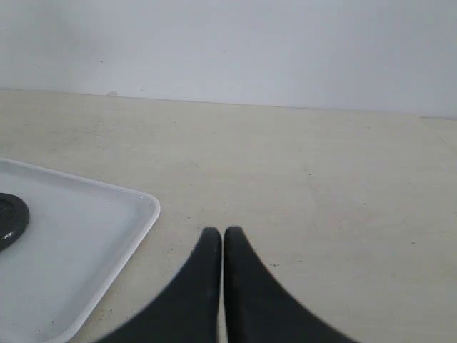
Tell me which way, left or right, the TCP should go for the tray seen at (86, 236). Hmm, left.
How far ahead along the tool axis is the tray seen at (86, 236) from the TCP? About 21.4 centimeters.
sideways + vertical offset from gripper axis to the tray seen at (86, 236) It's 14.3 centimeters left and 13.5 centimeters down.
